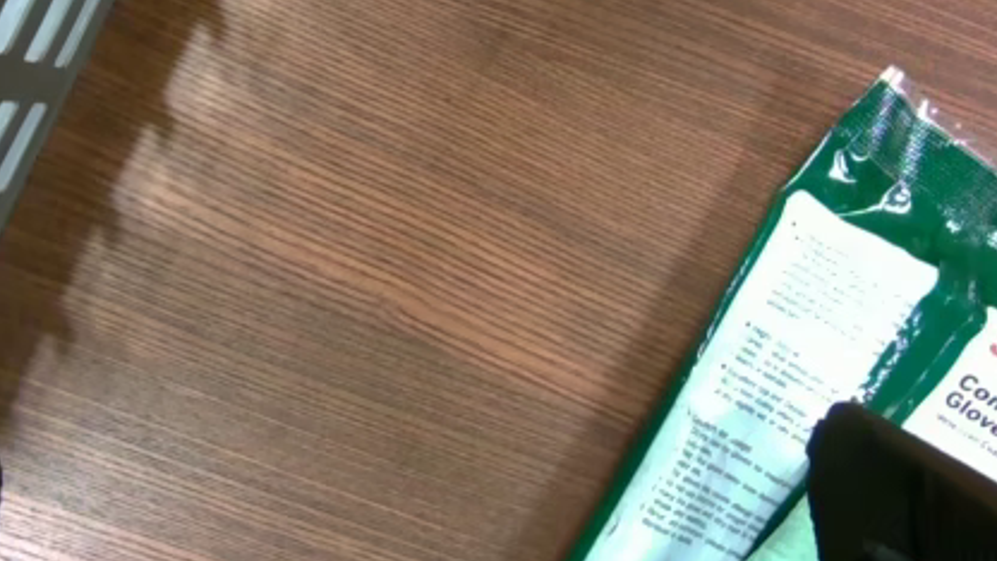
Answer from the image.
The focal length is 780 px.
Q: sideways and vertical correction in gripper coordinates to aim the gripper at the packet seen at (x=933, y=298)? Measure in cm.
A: 16.8cm to the right; 7.0cm down
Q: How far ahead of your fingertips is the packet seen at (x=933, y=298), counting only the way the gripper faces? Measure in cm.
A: 13.3cm
